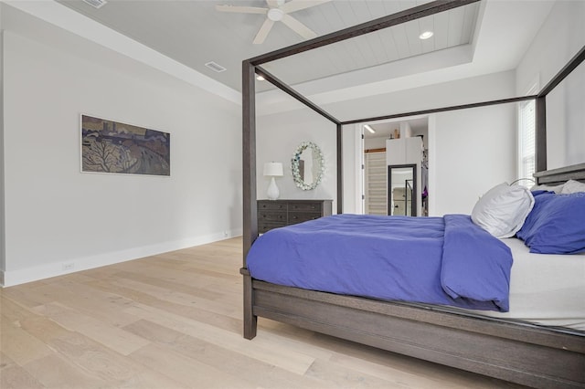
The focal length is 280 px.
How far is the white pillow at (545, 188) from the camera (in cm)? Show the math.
Opposite edges: (530, 189), (563, 186)
Actual span ≈ 23.0 cm
Apparent span = √((563 − 530)² + (189 − 186)²) = 33 px
Depth = focal length × actual span ÷ apparent span = 280 × 23.0 ÷ 33 = 195.2 cm
